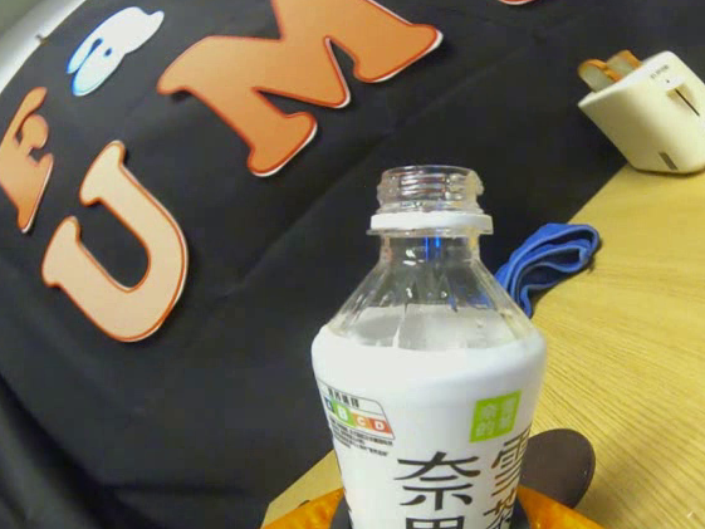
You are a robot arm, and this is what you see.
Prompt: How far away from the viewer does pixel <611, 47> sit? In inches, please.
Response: 17.1 in

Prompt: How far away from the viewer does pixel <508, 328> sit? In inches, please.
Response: 3.1 in

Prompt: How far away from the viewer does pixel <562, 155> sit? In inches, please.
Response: 21.2 in

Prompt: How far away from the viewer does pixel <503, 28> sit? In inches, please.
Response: 19.6 in

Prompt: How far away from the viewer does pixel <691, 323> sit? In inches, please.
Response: 8.1 in

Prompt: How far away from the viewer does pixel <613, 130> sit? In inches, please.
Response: 17.5 in

